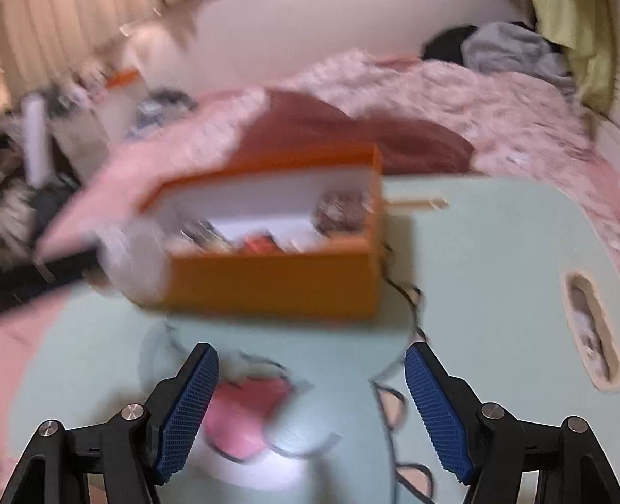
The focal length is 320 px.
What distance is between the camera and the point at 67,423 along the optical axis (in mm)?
188

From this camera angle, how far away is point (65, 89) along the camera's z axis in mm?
1401

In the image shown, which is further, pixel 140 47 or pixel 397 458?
pixel 140 47

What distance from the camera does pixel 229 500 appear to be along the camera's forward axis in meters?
0.138

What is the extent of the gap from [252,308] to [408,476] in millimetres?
158

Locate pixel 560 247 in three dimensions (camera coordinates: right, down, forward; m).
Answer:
(0.217, -0.006, 0.213)

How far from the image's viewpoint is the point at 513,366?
16.0 cm

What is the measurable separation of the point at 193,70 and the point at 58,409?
156.3cm

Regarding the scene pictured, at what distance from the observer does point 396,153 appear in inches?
13.80

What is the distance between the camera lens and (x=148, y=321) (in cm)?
26.1

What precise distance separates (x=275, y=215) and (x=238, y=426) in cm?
21.3

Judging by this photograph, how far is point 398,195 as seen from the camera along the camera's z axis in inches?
12.29

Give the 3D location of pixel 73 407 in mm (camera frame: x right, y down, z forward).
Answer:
(-213, 137, 201)

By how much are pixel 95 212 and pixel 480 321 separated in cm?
107.8

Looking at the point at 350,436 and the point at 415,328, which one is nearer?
the point at 350,436

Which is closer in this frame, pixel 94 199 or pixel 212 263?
pixel 212 263

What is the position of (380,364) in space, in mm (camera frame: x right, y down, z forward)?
(44, 71, 187)

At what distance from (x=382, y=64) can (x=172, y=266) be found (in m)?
1.233

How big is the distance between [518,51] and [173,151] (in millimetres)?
1249

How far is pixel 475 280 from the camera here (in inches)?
8.48

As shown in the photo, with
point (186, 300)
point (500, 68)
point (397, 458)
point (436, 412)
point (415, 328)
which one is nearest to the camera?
point (436, 412)

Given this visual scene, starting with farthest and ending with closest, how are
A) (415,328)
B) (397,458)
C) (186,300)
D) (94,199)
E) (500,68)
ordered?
(94,199) > (500,68) > (186,300) > (415,328) > (397,458)

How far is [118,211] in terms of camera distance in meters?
0.816
